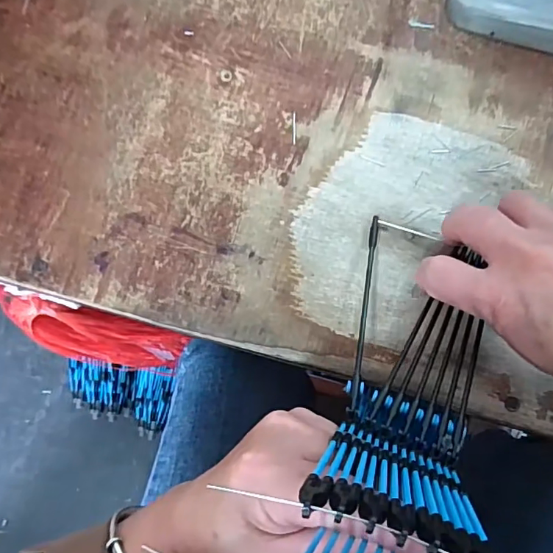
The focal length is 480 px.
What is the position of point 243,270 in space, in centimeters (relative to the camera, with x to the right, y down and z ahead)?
(-1.6, -0.1, 28.2)

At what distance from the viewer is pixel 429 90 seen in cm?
29.8

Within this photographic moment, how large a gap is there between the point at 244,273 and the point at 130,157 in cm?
9.3

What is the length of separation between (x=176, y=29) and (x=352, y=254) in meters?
0.169

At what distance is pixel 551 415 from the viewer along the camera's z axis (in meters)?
0.244

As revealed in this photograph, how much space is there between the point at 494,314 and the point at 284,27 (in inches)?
8.50

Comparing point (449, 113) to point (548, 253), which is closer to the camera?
point (548, 253)

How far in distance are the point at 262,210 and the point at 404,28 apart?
0.142 meters

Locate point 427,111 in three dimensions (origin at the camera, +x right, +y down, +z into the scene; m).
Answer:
(0.092, -0.096, 0.294)

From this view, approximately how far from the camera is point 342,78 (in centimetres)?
30.4

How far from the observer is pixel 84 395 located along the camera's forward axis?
100.8 centimetres

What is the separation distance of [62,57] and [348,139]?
0.557 feet

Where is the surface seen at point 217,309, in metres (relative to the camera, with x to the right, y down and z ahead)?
(-0.031, 0.020, 0.279)

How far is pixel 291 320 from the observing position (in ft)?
0.894

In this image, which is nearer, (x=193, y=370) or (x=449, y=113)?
(x=449, y=113)

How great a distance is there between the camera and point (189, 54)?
318 mm

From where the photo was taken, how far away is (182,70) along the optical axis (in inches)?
12.43

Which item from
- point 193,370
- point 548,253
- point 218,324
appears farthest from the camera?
point 193,370

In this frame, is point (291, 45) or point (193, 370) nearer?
point (291, 45)

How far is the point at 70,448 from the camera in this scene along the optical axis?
1054 millimetres

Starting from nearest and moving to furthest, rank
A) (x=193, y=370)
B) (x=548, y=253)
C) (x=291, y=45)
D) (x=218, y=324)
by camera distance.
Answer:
(x=548, y=253), (x=218, y=324), (x=291, y=45), (x=193, y=370)

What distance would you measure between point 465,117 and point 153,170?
7.27 inches

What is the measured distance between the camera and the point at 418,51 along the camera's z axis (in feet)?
0.998
